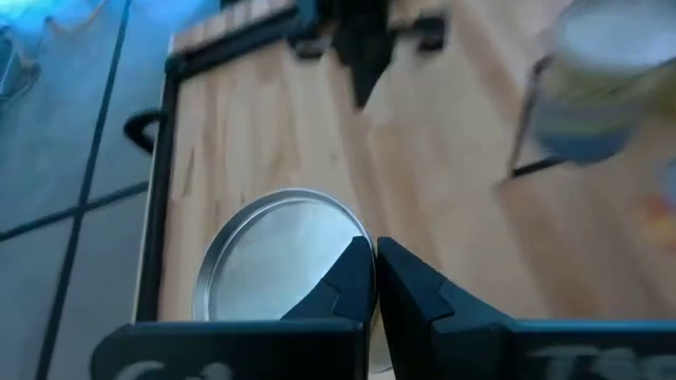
Prompt: Is the spot at <78, 60> in front of the spot at <146, 166>, as seen from the camera?
Response: No.

Prompt: How far does the spot at <324, 105> lie from the point of view of this shot?
Response: 57.3 centimetres.

Prompt: what depth is the spot at <251, 143> at
Response: 58.5 centimetres.

Prompt: Is the separation between the spot at <392, 207> and the camera under 20 centimetres?
Response: No.

Prompt: Depth check: which is nearer the camera, the spot at <622, 205> or the spot at <362, 250>?
Response: The spot at <362, 250>.

